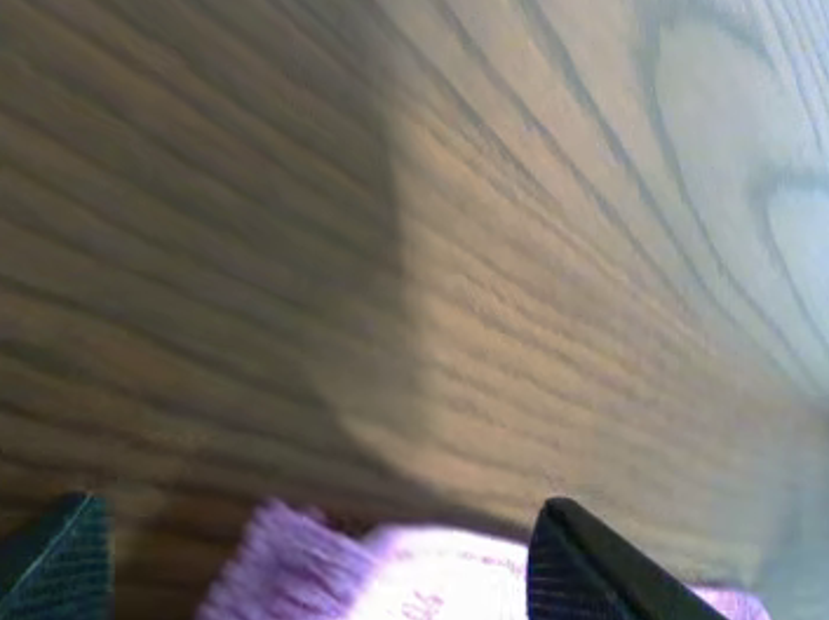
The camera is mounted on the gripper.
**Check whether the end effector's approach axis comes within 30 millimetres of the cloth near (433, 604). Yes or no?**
No

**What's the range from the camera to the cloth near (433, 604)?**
Around 146 millimetres

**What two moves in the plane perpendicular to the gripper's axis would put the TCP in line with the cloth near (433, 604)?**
25 millimetres right / 51 millimetres down

